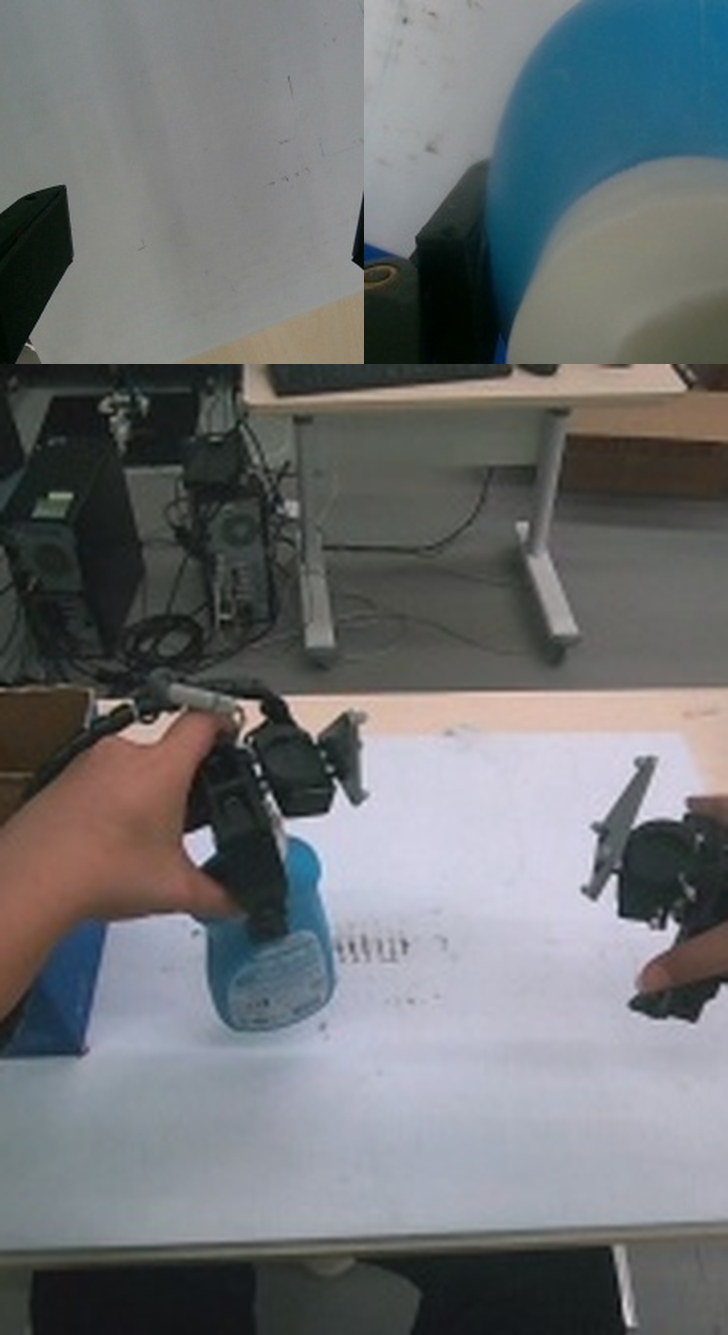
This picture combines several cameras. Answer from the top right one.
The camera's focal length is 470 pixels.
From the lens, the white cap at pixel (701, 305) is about 0.049 m away.
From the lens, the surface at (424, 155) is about 0.296 m away.
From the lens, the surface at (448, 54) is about 0.274 m away.
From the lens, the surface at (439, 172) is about 0.297 m away.
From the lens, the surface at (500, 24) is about 0.264 m away.
